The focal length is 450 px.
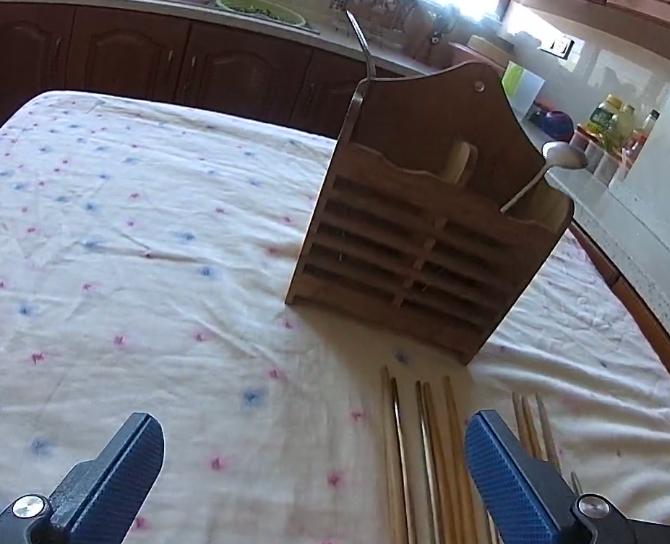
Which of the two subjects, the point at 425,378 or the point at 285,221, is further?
the point at 285,221

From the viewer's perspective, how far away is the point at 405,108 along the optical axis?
10.74 inches

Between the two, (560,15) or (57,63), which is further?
(560,15)

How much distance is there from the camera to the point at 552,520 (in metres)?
0.07

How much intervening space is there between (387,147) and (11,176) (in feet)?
0.97

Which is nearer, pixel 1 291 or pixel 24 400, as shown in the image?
pixel 24 400

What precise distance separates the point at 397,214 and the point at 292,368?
0.11 meters

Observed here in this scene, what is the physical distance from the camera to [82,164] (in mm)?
339

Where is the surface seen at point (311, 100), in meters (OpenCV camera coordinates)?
(-0.066, -0.507, 1.254)

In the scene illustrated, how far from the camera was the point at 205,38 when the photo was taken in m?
1.08

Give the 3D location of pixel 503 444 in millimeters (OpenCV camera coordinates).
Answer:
(40, 40, 94)

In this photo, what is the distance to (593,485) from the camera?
249 mm

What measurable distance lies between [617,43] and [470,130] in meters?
1.41

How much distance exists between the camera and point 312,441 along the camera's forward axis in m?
0.21

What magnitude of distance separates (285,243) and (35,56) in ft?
3.98

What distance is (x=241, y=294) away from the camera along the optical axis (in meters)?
0.28

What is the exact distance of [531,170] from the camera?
0.28m
